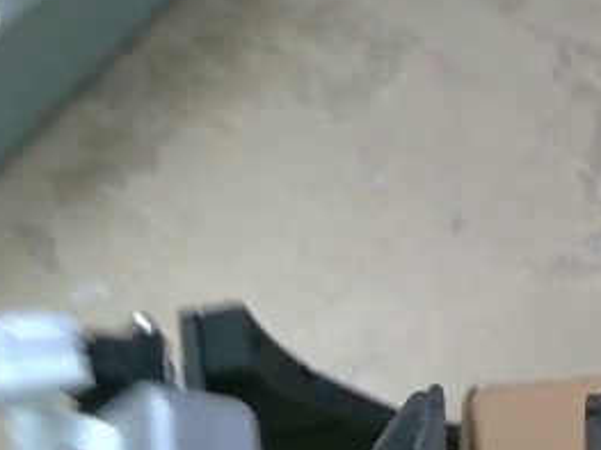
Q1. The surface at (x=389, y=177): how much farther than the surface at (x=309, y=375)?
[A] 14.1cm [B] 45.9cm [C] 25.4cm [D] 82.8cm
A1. C

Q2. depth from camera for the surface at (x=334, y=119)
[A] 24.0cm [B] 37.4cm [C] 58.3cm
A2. C

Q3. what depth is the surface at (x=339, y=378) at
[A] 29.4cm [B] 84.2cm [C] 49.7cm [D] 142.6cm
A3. C

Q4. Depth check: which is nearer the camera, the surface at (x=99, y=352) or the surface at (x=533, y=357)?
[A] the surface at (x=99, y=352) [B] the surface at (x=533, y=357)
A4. A

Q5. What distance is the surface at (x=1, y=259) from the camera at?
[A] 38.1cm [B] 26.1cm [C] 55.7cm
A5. C

